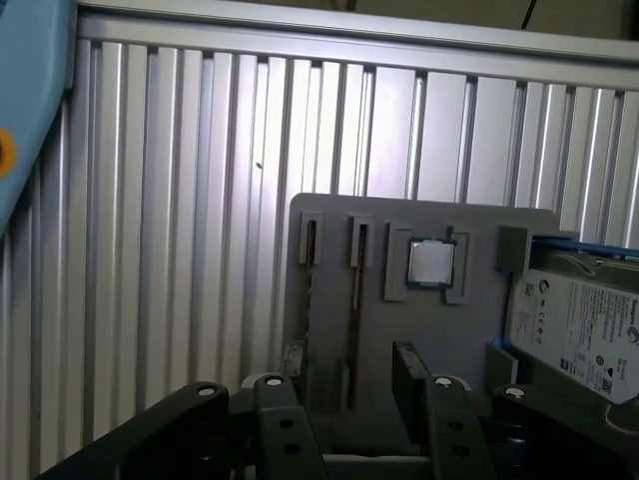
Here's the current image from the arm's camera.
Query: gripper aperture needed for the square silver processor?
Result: 1.3 inches.
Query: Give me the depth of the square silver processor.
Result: 11.4 inches.
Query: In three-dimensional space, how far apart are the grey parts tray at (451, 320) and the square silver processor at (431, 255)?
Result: 2.3 inches.
